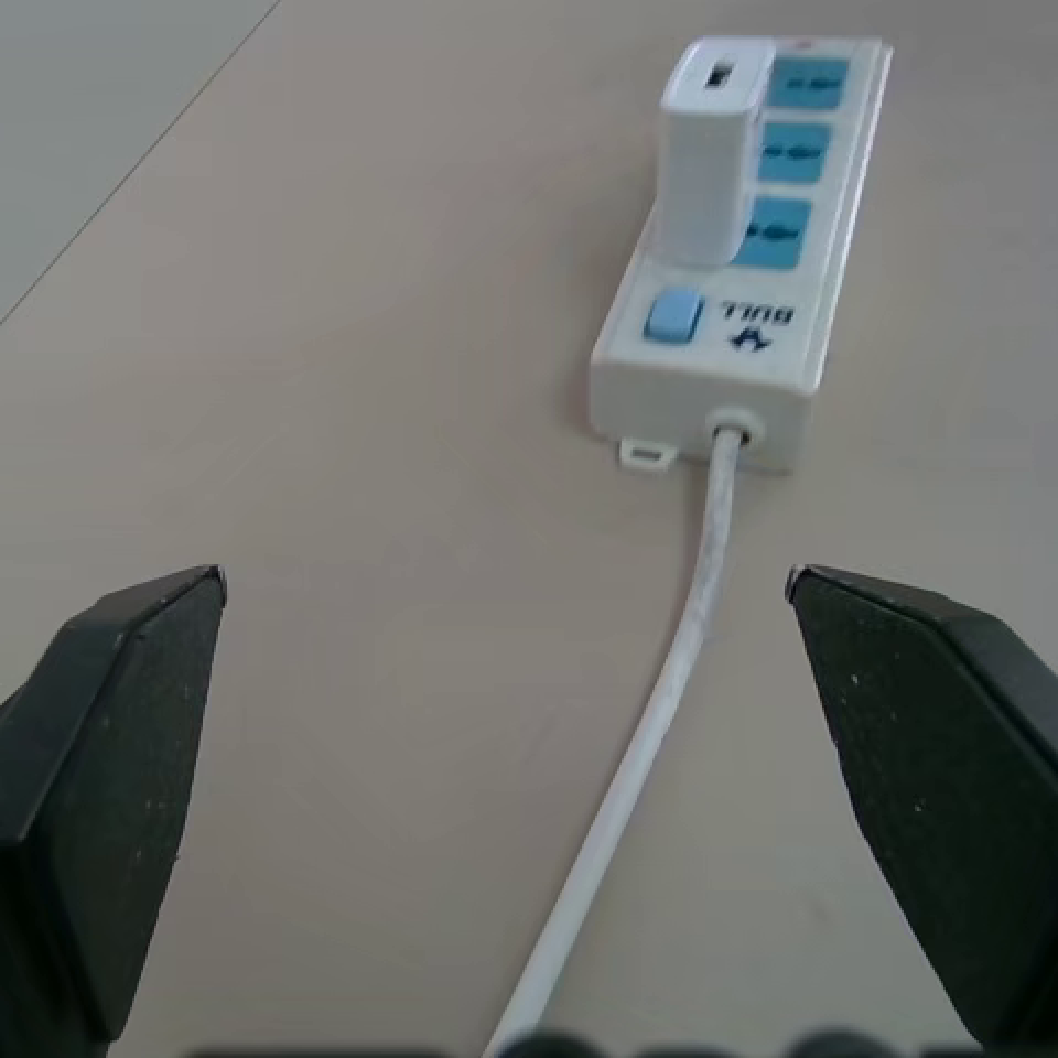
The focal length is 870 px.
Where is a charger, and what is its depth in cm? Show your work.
Pixel: (710, 155)
Endpoints: (660, 141), (757, 158)
Span in pixels = sqrt((757 - 660)^2 + (158 - 141)^2) = 98 px
Physical span ≈ 2.6 cm
Depth = focal length * physical span / span in pixels = 870 * 2.6 / 98 = 23.1 cm
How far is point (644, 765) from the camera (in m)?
0.19
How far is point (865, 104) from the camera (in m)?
0.26
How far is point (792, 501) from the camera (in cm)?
23.3
